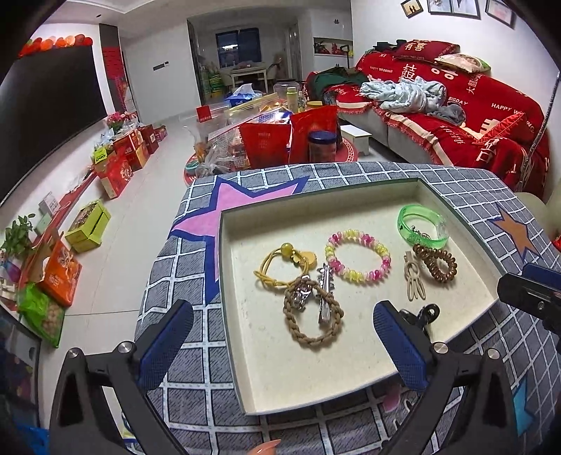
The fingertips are 64 millimetres off the table.
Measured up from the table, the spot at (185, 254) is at 0 millimetres.
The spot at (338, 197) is 21 millimetres above the table.
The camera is 183 millimetres above the table.
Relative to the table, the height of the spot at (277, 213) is 17 millimetres.
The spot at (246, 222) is 15 millimetres above the table.
